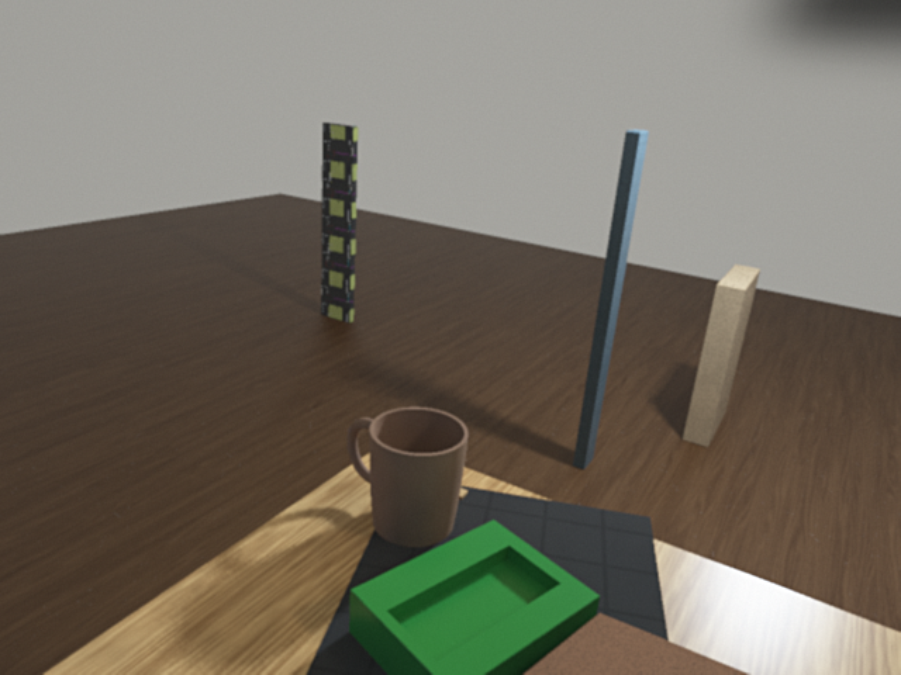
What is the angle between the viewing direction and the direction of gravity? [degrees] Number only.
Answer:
69
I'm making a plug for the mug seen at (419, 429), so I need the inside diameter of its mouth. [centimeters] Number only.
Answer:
8
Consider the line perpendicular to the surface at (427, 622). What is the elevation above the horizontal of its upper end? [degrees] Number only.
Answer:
90
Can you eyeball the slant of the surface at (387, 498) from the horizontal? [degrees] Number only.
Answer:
86
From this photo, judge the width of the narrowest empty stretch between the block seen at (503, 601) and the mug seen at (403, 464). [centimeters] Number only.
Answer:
4
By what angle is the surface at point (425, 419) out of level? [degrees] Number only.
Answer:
89
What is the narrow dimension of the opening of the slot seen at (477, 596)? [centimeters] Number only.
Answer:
5
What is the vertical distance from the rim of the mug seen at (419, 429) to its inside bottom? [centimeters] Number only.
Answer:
9
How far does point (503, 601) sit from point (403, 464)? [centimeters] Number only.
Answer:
13
